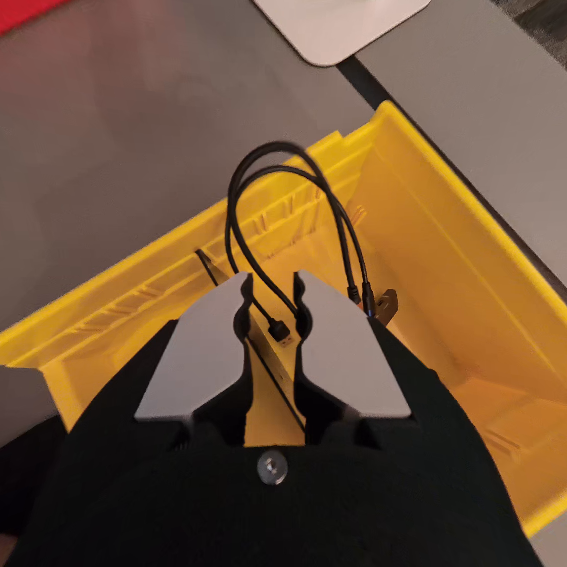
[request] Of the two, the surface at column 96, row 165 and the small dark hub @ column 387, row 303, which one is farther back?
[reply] I think the surface at column 96, row 165.
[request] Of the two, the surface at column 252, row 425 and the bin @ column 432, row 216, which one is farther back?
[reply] I think the surface at column 252, row 425.
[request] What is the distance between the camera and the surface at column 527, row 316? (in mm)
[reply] 147 mm.
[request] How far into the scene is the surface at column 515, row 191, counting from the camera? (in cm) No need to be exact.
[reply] Approximately 25 cm.
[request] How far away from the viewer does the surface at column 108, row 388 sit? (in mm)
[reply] It's 68 mm away.
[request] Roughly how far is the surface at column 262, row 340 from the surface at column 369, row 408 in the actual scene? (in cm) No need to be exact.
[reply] Roughly 17 cm in a straight line.
